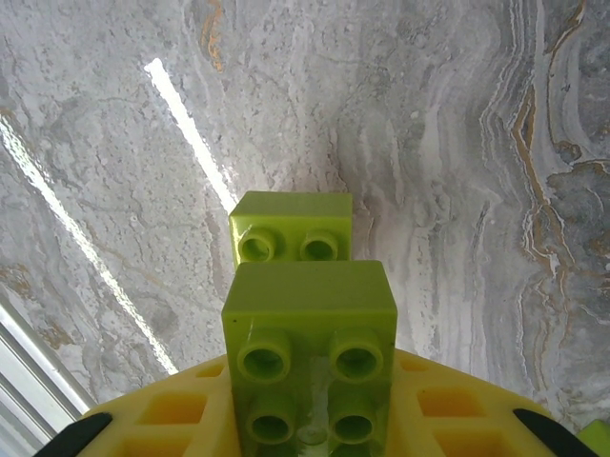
How far away from the viewer does the spot at pixel <138, 206> sit (millimetres)? about 165 mm
Let me know the depth of the spot at pixel <443, 23>. Answer in millimetres. about 122 mm
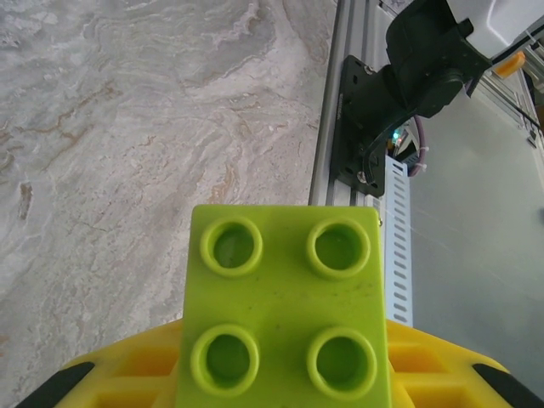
How far away from the viewer does the spot at pixel <200, 167> sit (millimetres)? about 269 mm
Let me know the depth of the spot at pixel <161, 235>. Answer in millimetres. about 233 mm
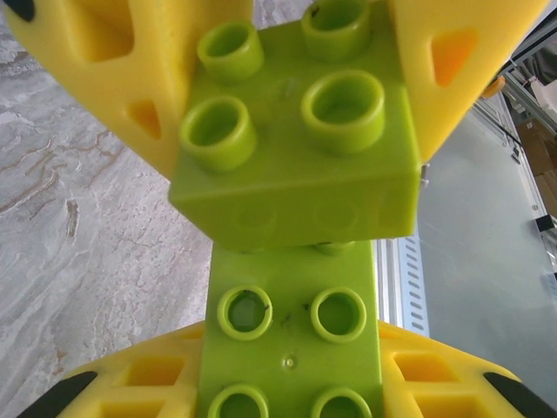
How far away from the viewer does the spot at pixel <157, 382> sit (millimetres)? about 70 mm
Let me know the depth of the spot at pixel <196, 244>. Answer in millimetres. about 245 mm
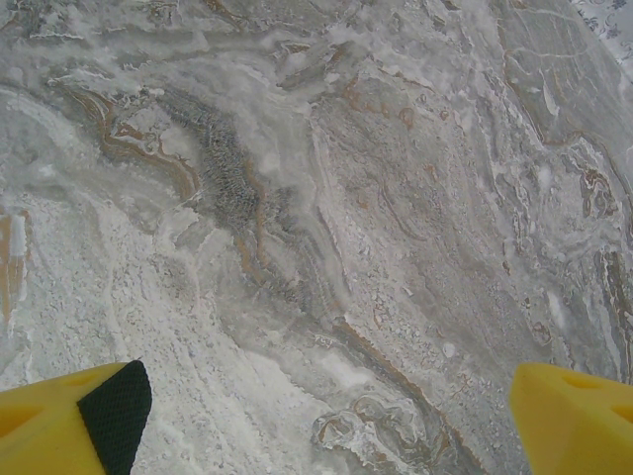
How far away from the viewer does the spot at pixel <34, 407> sit (millimetres)? about 70 mm
Let me know the depth of the spot at pixel <495, 214>. Answer in millimetres. about 301 mm
